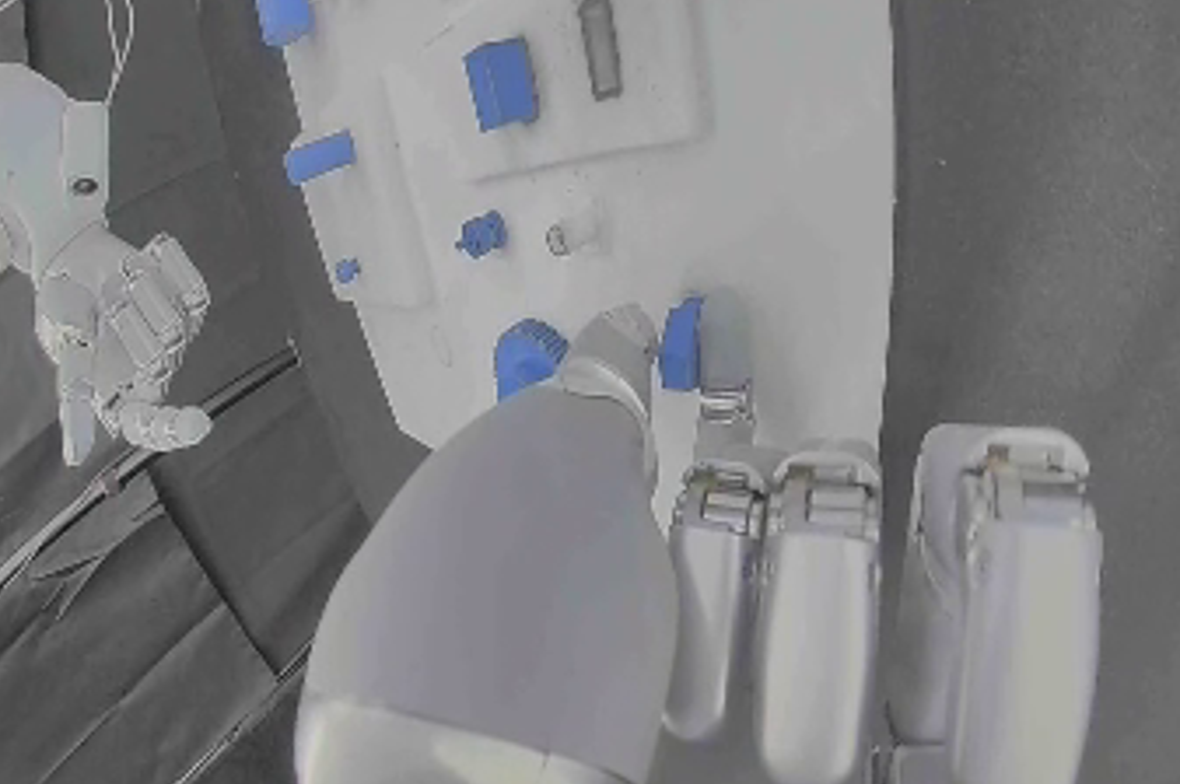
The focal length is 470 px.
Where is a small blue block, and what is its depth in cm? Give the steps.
Location: (502, 71)
Endpoints: (494, 45), (510, 124)
Span in the image = √((510 - 494)² + (124 - 45)²) = 81 px
Real span ≈ 2.2 cm
Distance from the camera = focal length × real span / span in the image = 470 × 2.2 / 81 = 12.8 cm
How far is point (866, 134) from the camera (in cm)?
9.8
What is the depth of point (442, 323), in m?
0.263
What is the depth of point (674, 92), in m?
0.118
